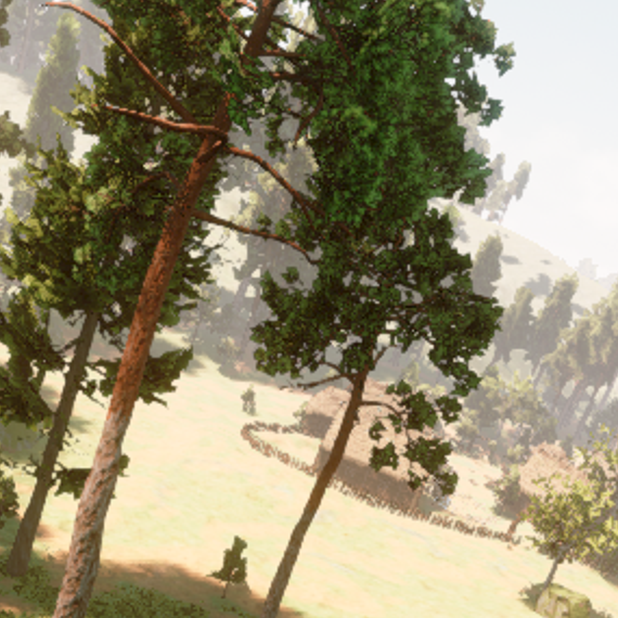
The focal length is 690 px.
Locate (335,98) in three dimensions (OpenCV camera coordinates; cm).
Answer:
(82, -666, 2364)

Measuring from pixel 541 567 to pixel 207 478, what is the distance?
33403mm

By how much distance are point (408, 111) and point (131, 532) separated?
32279 millimetres

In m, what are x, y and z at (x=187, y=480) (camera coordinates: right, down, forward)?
(-10.45, 14.93, 57.89)

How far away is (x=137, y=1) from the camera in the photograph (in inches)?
979

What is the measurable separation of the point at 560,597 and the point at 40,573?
118 ft

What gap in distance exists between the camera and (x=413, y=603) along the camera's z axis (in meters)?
44.6

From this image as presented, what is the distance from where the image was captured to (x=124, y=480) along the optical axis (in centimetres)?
5319

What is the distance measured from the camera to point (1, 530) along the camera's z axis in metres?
38.1

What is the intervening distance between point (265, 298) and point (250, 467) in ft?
117

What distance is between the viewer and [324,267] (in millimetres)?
30674

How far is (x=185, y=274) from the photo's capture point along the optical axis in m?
33.0

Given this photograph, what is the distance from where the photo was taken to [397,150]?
23.1 metres

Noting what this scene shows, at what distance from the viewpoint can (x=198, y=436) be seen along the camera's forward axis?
2677 inches

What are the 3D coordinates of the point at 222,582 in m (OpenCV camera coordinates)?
(-5.29, 16.71, 40.27)

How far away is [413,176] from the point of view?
913 inches

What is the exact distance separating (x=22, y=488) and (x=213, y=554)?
14.0m

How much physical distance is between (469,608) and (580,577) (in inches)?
978
